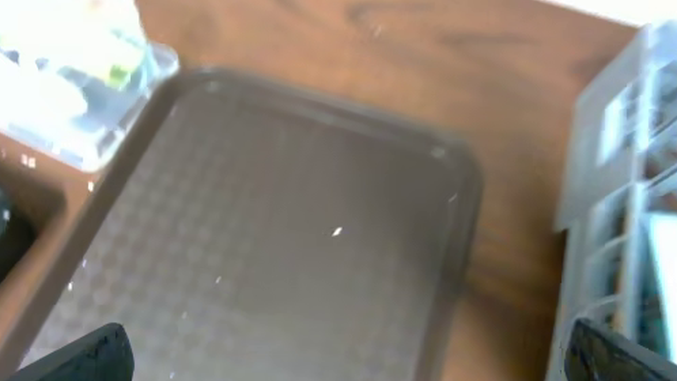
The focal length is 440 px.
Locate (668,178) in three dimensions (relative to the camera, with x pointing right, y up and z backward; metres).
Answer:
(0.262, 0.009, -0.346)

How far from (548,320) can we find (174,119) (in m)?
0.359

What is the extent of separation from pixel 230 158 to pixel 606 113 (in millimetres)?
313

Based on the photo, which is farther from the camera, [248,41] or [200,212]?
[248,41]

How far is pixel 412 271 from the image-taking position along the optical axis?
347mm

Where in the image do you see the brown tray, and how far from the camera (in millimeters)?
(261, 229), 359 millimeters

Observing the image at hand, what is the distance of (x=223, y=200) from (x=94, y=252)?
0.354ft

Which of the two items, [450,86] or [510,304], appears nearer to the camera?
[510,304]

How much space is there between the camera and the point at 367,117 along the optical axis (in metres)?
0.402

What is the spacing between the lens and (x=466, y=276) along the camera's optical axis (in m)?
0.349

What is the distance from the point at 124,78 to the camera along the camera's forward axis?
40.5 centimetres

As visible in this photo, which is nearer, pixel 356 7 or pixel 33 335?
pixel 33 335

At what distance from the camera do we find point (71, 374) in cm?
7.5

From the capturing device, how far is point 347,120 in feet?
1.323

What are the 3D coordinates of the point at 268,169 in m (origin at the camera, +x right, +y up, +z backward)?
(-0.060, 0.018, -0.383)

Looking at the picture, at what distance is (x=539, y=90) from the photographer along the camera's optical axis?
0.431 m

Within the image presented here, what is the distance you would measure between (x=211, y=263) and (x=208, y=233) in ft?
0.083

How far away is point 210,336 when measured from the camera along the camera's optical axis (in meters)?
0.323
